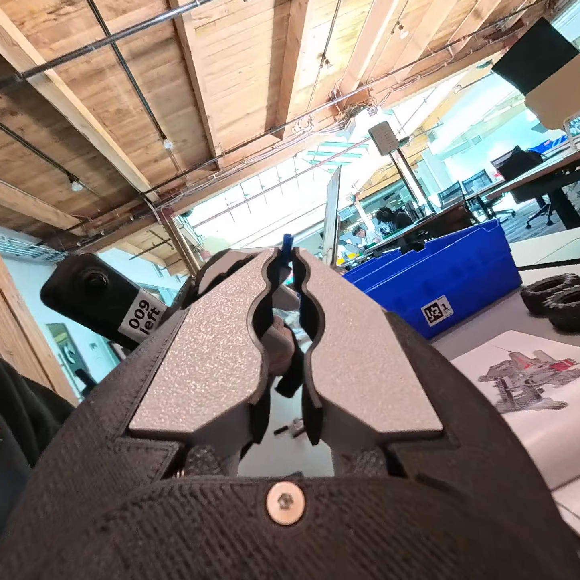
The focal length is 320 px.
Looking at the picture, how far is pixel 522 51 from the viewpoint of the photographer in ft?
4.867

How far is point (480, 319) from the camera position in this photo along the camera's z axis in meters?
0.435

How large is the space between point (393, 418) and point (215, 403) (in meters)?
0.037

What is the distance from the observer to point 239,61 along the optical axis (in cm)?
368.5

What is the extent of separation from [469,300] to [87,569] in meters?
0.504

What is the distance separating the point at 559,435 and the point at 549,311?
17.6 cm

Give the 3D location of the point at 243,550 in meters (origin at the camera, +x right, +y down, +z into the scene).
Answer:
(-0.007, 0.036, 0.046)

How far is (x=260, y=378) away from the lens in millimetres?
75

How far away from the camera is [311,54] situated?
4.246 m

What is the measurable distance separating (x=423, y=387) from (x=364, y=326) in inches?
0.87

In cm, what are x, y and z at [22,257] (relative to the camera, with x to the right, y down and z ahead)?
(-353.1, -43.1, 419.6)

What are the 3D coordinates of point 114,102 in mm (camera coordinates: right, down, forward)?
(-1898, -2026, 3375)

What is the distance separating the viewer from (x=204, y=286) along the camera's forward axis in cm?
22.8

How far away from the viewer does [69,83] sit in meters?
2.907

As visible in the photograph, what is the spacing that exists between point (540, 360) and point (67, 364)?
15.817 ft

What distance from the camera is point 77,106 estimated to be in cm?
287.6

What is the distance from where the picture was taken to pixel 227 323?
9.0 cm

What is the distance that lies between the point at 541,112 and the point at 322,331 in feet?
7.213
